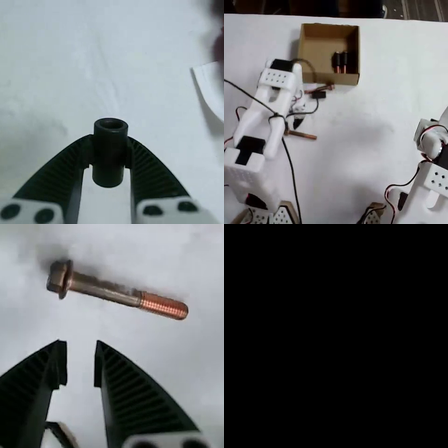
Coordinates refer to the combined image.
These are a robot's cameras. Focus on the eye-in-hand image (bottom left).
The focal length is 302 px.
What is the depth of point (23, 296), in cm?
17.6
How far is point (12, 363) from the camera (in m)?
0.210
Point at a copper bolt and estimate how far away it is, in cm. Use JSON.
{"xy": [116, 290], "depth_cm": 16.5}
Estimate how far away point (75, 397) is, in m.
0.227
